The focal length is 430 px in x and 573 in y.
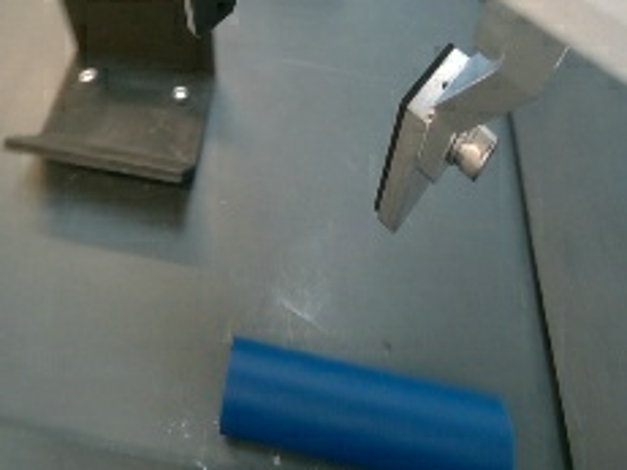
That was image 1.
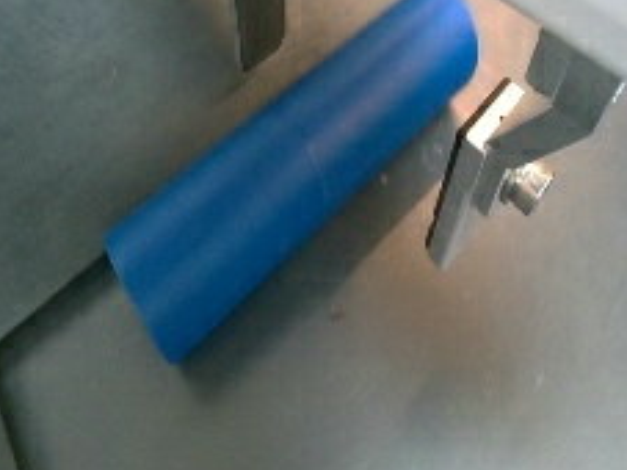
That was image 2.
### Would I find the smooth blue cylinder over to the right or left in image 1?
right

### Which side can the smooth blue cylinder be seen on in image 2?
left

